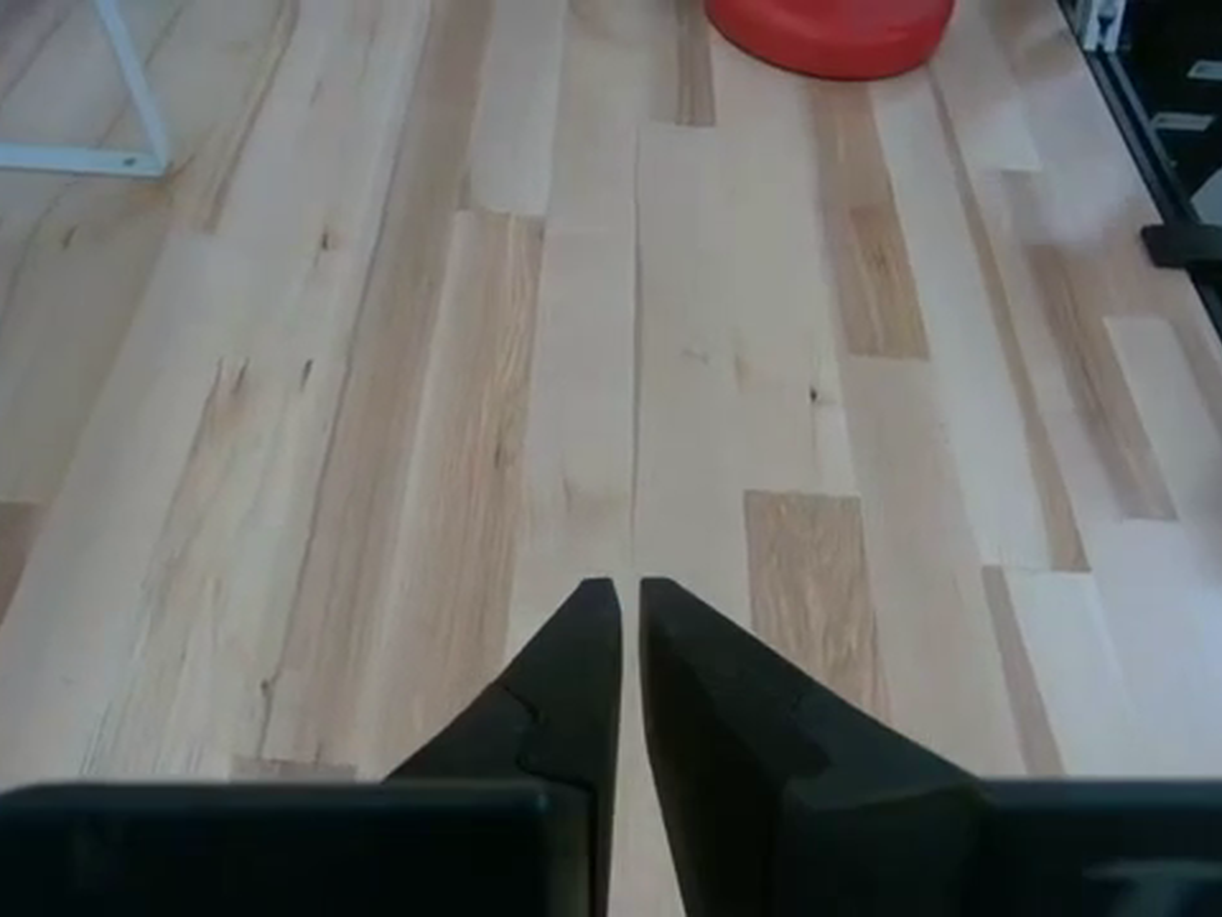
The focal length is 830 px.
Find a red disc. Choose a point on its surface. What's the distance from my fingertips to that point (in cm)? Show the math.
Where the fingertips would meet: pixel (634, 611), depth ≈ 11.0 cm
Red disc: pixel (838, 39), depth ≈ 46.4 cm
Ahead = object depth - fingertip depth = 46.4 - 11.0 = 35.4 cm
Right of the fingertips ≈ 14.9 cm
Down from the fingertips ≈ -26.2 cm
Total distance = sqrt(ahead^2 + right^2 + down^2) = sqrt(35.4^2 + 14.9^2 + (-26.2)^2) = 46.5 cm
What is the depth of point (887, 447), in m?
0.343
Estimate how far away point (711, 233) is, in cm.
40.5
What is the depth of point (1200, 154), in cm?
68.5
